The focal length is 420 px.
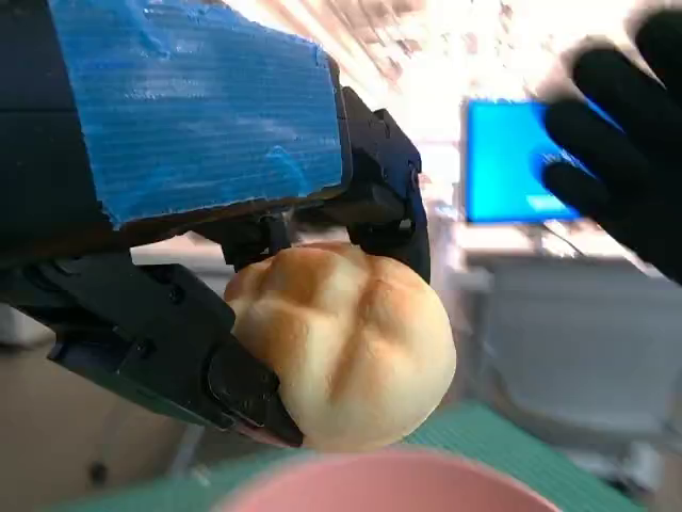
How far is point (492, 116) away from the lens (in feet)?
3.723

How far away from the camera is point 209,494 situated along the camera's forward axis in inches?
14.04

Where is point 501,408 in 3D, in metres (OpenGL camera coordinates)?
(0.399, -0.368, -1.026)

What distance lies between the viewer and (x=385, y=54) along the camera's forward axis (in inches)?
187.64

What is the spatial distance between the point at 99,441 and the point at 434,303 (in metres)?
1.763

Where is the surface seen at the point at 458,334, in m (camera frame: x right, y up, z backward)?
(0.317, -0.201, -1.110)

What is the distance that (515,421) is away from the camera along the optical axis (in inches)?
39.62

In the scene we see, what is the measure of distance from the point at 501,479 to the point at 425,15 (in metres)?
5.200

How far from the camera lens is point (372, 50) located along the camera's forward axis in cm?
481.8

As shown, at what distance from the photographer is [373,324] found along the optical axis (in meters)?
0.121

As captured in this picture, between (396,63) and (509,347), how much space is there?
176.77 inches

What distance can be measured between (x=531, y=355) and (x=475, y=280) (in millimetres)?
217

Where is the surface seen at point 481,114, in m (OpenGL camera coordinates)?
(0.387, 0.394, -1.139)

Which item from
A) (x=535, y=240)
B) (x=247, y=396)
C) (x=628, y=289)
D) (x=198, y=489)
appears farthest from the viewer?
(x=535, y=240)

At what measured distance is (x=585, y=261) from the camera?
38.32 inches

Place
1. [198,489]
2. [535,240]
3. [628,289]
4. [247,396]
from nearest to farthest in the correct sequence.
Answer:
[247,396], [198,489], [628,289], [535,240]

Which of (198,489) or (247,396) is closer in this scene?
(247,396)

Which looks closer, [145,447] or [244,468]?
[244,468]

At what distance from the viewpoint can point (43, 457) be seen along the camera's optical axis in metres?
1.412

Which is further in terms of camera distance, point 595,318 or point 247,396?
point 595,318

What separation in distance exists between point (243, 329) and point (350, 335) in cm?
3.2

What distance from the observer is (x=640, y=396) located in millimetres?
895

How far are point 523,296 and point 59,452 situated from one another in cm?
159.2
